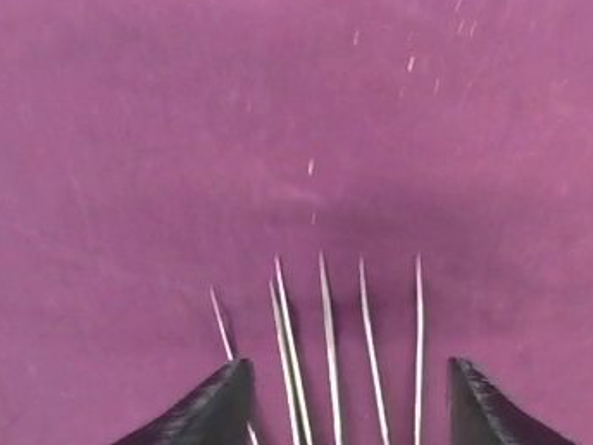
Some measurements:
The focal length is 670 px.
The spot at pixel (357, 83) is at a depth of 18cm.
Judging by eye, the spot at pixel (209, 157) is 19cm from the camera.
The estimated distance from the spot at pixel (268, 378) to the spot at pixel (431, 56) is 10cm.
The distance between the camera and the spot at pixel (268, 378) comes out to 20cm.
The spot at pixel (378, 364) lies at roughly 19cm from the camera.
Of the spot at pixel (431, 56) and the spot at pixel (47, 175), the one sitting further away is the spot at pixel (47, 175).
